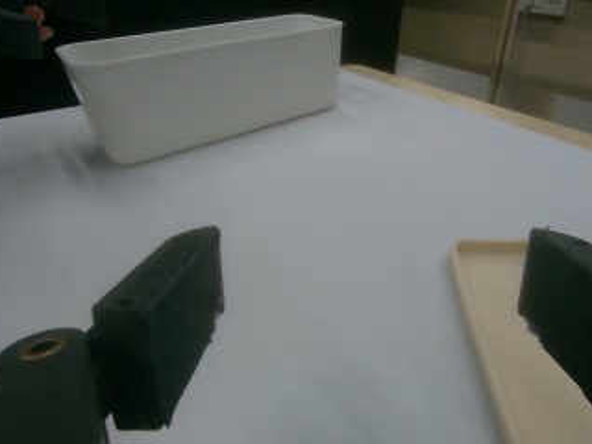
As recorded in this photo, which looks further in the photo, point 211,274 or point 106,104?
point 106,104

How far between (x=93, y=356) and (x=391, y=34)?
1450 millimetres

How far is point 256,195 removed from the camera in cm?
33.5

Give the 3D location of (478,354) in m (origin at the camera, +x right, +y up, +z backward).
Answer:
(0.092, -0.067, -0.195)

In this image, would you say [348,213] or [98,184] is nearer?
[348,213]

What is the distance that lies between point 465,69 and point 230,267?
1796mm

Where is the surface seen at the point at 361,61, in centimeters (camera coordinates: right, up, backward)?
(21.8, 52.9, -131.0)

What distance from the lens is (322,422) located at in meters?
0.176

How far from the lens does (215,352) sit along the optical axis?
211 mm

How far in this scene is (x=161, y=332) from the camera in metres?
0.070

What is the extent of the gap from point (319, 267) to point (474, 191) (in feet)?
0.506

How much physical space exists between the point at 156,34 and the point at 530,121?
1.423 ft

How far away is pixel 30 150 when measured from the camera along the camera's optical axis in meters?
0.428

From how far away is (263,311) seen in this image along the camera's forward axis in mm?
231

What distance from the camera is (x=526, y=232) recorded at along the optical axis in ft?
0.888

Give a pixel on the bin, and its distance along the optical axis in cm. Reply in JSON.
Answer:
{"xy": [211, 78], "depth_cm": 37.9}

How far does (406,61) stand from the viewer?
6.538ft

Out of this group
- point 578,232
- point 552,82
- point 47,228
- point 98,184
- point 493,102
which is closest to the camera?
point 578,232

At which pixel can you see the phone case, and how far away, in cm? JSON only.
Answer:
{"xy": [500, 341], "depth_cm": 20.0}
